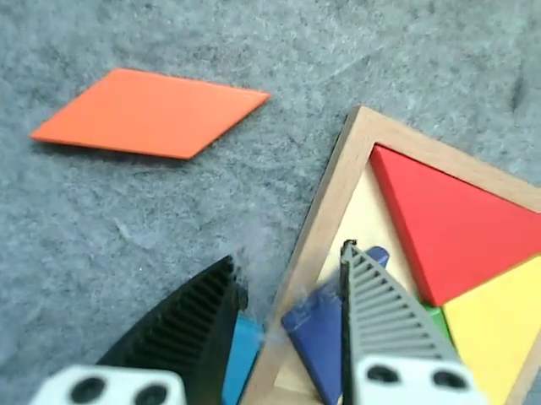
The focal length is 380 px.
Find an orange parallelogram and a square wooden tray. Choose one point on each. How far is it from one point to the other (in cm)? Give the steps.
Orange parallelogram: pixel (153, 114), depth ≈ 12.1 cm
Square wooden tray: pixel (325, 219), depth ≈ 13.7 cm
Difference in the image plane ≈ 6.6 cm
Depth difference = 13.7 − 12.1 = 1.6 cm
Total distance = √(difference in the image plane² + depth difference²) = √(6.6² + 1.6²) = 6.8 cm
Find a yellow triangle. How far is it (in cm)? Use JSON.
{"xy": [499, 321], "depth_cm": 15.4}
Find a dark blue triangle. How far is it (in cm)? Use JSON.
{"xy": [321, 338], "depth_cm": 13.8}
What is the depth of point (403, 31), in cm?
14.2
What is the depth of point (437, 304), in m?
0.146
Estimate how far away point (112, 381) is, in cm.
7.2
